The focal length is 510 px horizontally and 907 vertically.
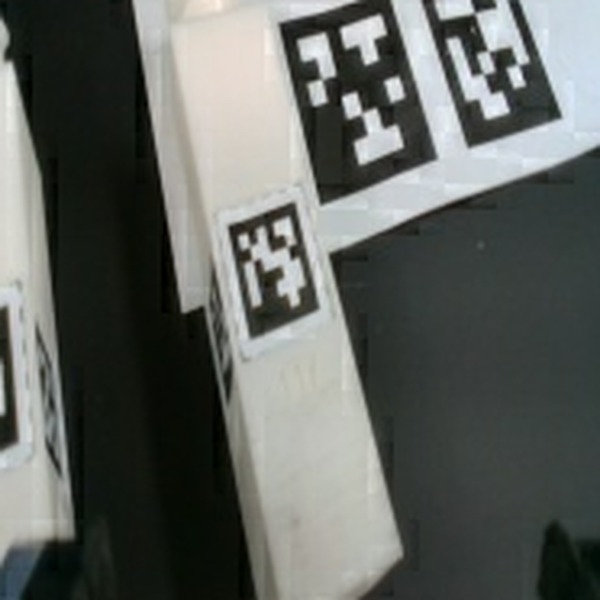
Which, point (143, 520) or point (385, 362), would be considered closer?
point (143, 520)

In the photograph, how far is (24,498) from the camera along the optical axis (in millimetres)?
110

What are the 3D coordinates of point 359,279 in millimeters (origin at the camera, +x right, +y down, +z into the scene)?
(20, -4, 173)

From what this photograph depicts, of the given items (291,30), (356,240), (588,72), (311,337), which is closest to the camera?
(311,337)

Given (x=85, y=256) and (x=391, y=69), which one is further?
(x=391, y=69)

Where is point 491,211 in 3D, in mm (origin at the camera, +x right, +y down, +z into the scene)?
(72, -19, 192)

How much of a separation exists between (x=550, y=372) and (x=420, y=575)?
6.5cm

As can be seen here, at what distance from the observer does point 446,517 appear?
156 mm

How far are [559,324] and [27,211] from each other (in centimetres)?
17.1

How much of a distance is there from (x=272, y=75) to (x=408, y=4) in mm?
87

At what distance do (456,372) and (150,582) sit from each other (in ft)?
0.337

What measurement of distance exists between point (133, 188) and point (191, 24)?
3.8 centimetres

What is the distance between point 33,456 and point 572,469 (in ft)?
0.522

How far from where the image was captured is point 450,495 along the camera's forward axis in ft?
0.520

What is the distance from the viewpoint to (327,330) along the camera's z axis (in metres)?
0.131

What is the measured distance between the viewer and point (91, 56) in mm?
178

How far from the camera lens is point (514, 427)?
0.169 m

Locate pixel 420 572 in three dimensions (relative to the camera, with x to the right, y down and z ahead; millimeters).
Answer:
(36, 45, 151)

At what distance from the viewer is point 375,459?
12.4 centimetres

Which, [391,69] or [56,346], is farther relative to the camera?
[391,69]

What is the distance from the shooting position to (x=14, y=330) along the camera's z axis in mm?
118

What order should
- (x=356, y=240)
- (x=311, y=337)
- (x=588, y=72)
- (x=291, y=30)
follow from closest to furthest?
(x=311, y=337) → (x=356, y=240) → (x=291, y=30) → (x=588, y=72)

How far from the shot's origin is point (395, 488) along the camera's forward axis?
15.6 centimetres
